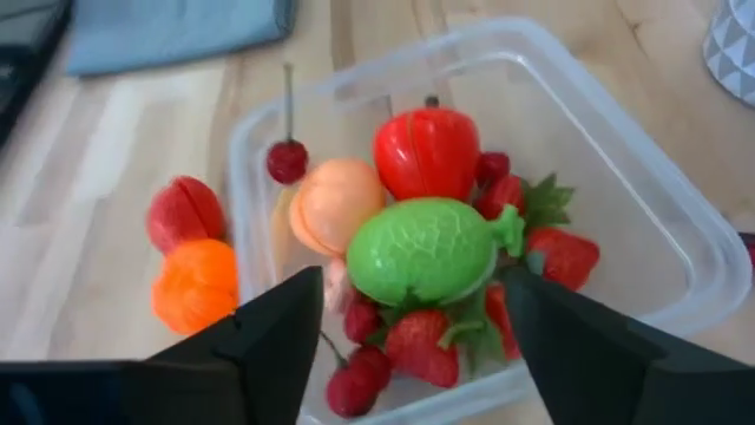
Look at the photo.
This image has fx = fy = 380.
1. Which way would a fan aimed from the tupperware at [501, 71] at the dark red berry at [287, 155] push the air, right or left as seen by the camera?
Left.
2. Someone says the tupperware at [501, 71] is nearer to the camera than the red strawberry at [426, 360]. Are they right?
No.
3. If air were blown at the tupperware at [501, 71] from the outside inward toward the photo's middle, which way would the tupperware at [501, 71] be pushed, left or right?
Left.
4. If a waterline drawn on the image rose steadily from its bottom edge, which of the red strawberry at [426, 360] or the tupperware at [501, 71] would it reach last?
The tupperware.
